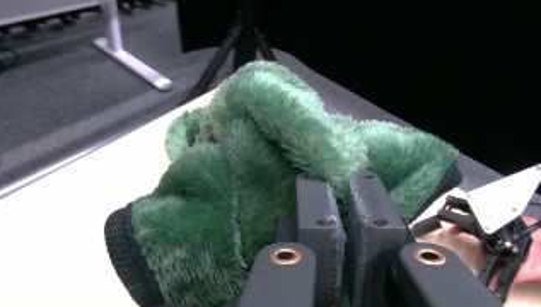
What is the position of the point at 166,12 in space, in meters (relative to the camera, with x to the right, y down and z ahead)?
(-0.611, -0.836, 2.313)

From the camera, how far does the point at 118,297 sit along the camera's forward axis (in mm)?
383

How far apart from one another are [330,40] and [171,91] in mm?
888

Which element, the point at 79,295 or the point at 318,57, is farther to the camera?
the point at 318,57

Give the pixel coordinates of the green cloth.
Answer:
[273, 166]

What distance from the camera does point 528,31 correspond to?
71.1cm

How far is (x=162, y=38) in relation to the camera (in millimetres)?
2090

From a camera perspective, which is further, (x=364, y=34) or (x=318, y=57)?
(x=318, y=57)

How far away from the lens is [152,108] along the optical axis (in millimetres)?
1652

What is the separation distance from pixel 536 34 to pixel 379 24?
1.243 ft

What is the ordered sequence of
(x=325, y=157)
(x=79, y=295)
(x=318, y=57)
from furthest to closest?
(x=318, y=57) → (x=79, y=295) → (x=325, y=157)

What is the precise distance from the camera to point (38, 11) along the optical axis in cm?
173.2

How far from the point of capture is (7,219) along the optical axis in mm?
435

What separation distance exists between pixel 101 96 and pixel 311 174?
173.5 centimetres

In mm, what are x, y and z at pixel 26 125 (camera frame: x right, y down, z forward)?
(-910, -103, 1474)

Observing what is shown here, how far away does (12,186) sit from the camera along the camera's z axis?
1.262 m

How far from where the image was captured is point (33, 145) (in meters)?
1.404

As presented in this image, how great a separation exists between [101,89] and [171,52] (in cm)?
45.2
